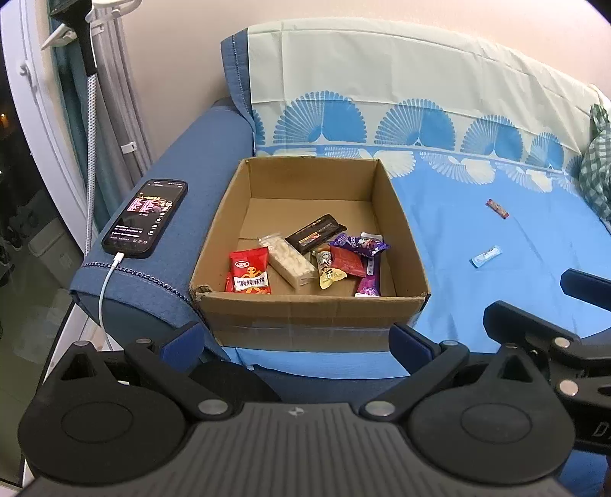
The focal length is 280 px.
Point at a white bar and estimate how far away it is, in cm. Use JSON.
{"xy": [289, 259], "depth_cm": 44.9}
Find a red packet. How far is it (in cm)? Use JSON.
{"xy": [250, 275], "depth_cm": 44.2}
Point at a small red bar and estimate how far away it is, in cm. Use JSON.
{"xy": [497, 209], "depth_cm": 61.7}
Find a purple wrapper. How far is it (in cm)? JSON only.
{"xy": [361, 244], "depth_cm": 45.4}
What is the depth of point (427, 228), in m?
0.582
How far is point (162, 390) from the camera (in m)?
0.066
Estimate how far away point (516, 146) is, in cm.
73.4
